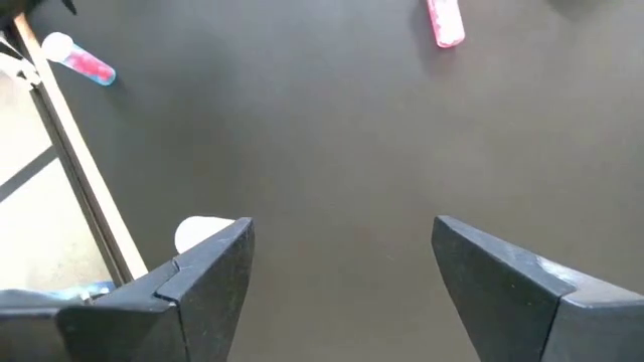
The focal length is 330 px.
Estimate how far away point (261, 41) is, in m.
0.333
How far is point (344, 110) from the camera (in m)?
0.300
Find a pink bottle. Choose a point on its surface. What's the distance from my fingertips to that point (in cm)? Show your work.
Where the fingertips would meet: at (353, 237), depth ~ 10.9 cm
Pink bottle: at (453, 34), depth ~ 27.5 cm
Ahead = object depth - fingertip depth = 27.5 - 10.9 = 16.6 cm
Right of the fingertips ~ 10.1 cm
Down from the fingertips ~ -14.2 cm
Distance = sqrt(ahead**2 + right**2 + down**2) = sqrt(16.6**2 + 10.1**2 + (-14.2)**2) = 24.1 cm
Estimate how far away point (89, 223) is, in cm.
33.3
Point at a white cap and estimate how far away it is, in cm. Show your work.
Location: (58, 43)
Edges: (50, 59), (63, 34)
Apparent size = sqrt((63 - 50)**2 + (59 - 34)**2) = 28 px
Actual size ~ 2.7 cm
Distance from the camera = focal length * actual size / apparent size = 330 * 2.7 / 28 = 31.8 cm
